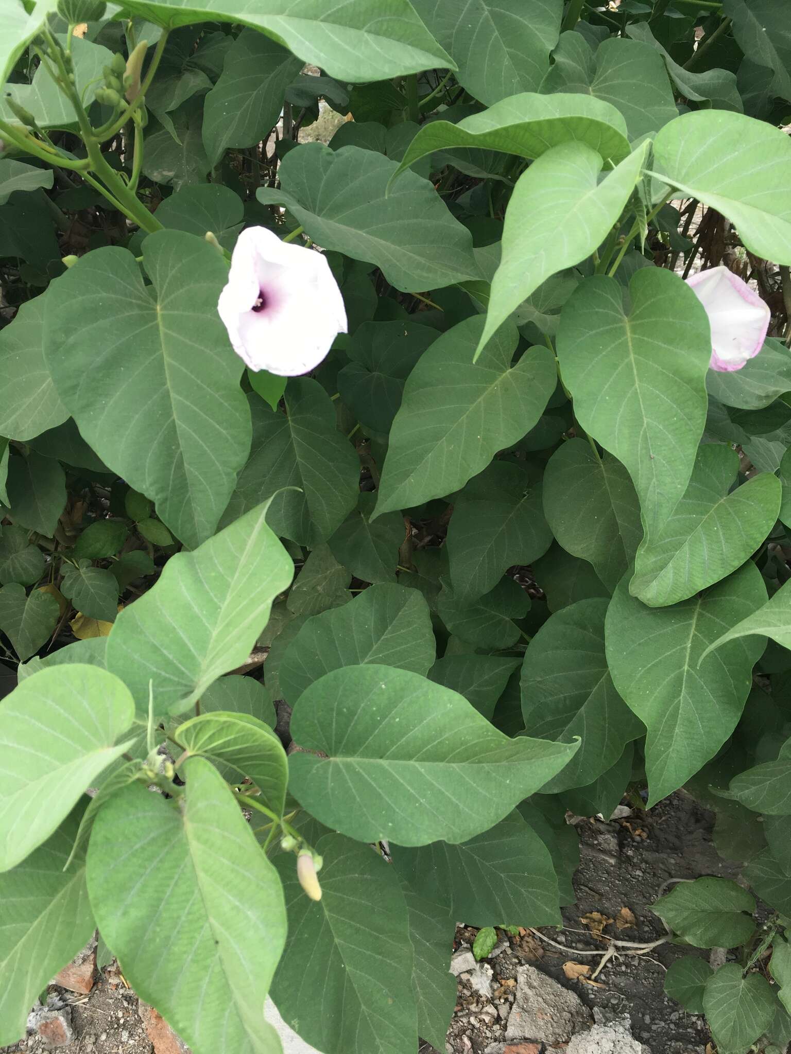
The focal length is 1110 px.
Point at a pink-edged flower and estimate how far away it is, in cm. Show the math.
Pixel: (280, 304)
Opposite edges: (253, 227), (304, 372)
Apparent size = √((304 - 253)² + (372 - 227)²) = 154 px
Actual size ≈ 7.3 cm
Depth = focal length × actual size / apparent size = 1110 × 7.3 / 154 = 52.6 cm
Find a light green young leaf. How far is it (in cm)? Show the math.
Pixel: (155, 373)
Opposite edges: (114, 250), (203, 538)
Apparent size = √((203 - 114)² + (538 - 250)²) = 301 px
Actual size ≈ 15.4 cm
Depth = focal length × actual size / apparent size = 1110 × 15.4 / 301 = 56.8 cm
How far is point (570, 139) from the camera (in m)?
0.530
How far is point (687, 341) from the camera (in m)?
0.537
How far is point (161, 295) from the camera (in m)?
0.582
